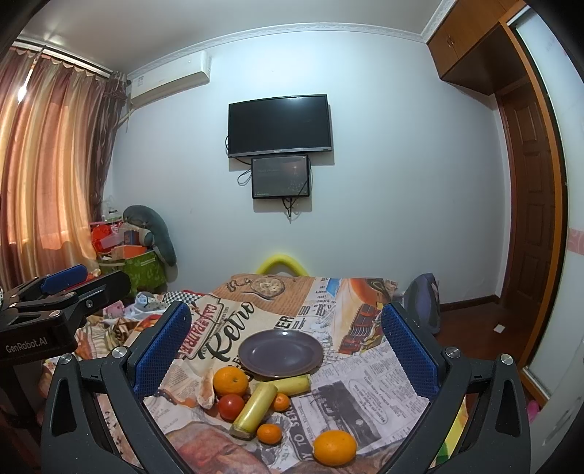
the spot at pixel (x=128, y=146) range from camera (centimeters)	163.9
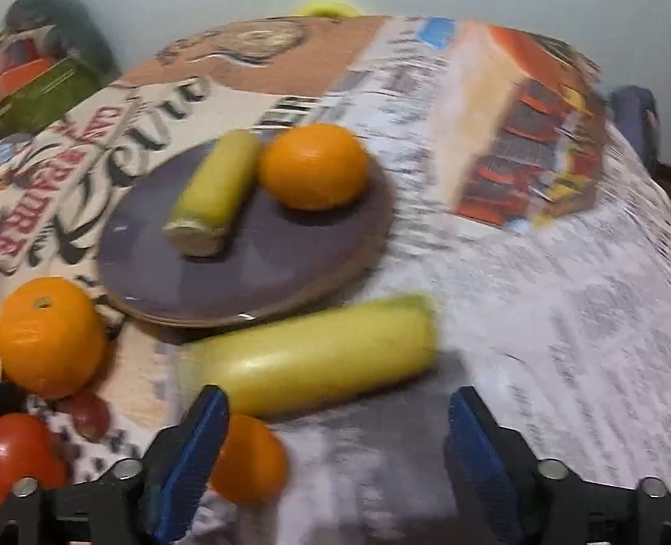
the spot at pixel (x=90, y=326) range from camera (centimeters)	16.5
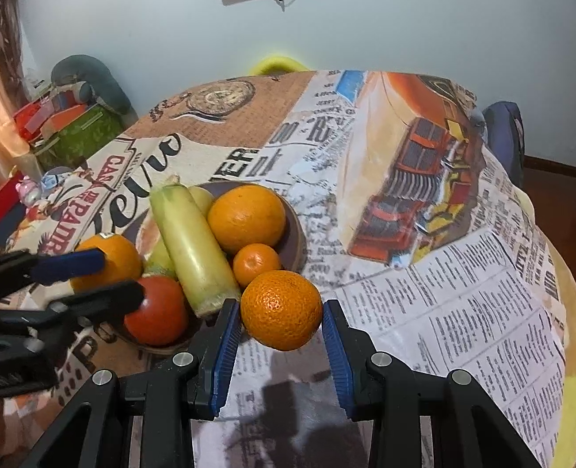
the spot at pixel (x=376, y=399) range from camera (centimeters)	6.4
